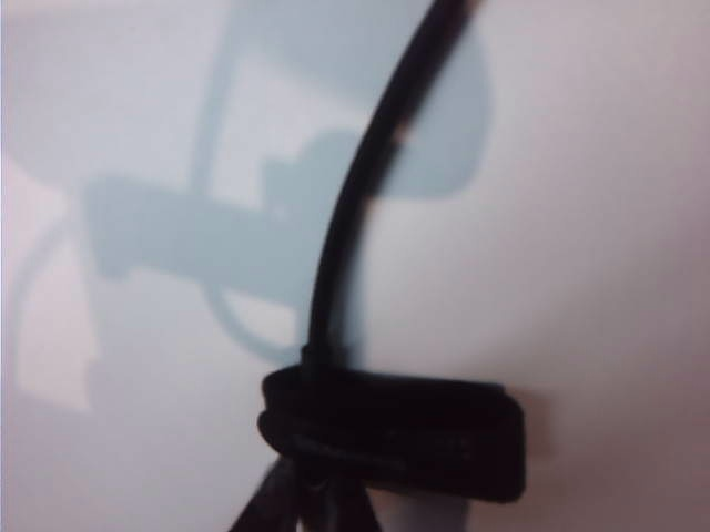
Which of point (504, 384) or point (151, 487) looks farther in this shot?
point (151, 487)

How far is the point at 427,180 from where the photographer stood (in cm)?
7.9

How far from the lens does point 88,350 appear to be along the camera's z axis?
112mm

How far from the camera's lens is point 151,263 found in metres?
0.099

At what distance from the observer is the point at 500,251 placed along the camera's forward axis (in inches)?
3.14

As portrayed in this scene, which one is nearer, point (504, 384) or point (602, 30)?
point (602, 30)

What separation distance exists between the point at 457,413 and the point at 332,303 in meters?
0.029

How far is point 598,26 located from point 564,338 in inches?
1.83

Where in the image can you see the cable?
(355,212)

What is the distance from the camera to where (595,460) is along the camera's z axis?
91 millimetres

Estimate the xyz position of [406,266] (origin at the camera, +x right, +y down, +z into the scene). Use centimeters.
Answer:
(0.8, 0.0, 8.5)

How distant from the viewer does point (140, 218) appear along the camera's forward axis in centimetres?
9.5

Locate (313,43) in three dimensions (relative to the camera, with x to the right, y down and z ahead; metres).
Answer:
(-0.007, -0.033, 0.075)

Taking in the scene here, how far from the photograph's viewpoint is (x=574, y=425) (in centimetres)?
8.9

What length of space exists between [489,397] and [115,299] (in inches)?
3.01

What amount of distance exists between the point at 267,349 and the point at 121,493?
6.7cm

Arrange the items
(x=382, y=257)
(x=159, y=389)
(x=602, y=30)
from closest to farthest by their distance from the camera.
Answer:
(x=602, y=30)
(x=382, y=257)
(x=159, y=389)

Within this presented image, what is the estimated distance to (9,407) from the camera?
12.8 centimetres
